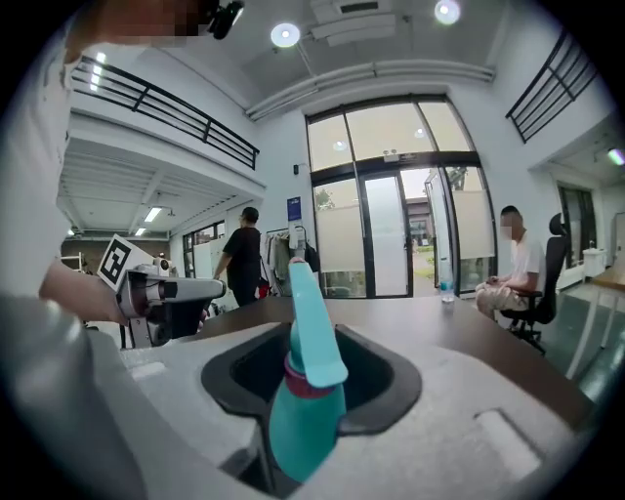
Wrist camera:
Q: Compare the depth of the point at (421,259) and the point at (234,315). Which is farther?
A: The point at (421,259)
Q: the point at (397,181) or the point at (326,162) nearer to camera
A: The point at (397,181)
Q: Which object lies further away from the lens, the point at (188,249) or the point at (233,126)?
A: The point at (188,249)
